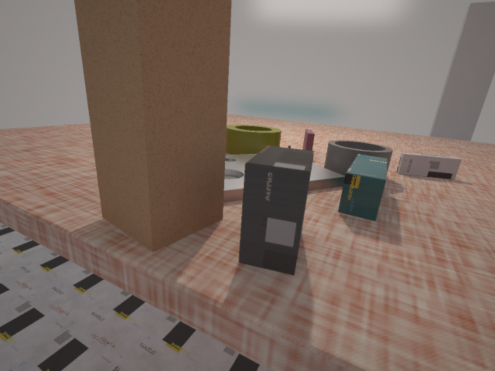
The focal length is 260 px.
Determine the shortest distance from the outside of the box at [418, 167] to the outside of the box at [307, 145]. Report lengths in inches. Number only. 5.9
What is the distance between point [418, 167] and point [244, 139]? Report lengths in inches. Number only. 11.8
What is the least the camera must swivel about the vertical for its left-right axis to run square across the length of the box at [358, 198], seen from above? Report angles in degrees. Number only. 26
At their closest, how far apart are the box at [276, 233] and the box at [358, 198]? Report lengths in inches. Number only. 2.6
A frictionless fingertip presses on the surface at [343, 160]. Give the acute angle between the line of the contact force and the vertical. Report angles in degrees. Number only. 90
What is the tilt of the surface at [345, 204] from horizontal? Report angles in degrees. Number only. 90
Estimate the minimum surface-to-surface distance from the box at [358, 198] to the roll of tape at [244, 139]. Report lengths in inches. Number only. 6.7
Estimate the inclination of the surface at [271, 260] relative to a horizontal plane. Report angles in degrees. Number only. 90
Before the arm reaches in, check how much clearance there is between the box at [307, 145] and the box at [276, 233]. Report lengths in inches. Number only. 11.8
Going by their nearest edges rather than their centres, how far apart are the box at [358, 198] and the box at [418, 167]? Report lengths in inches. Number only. 4.7
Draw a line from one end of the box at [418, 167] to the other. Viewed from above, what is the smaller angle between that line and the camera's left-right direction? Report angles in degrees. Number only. 10
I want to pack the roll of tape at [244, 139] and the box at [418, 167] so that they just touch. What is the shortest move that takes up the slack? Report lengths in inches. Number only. 8.4
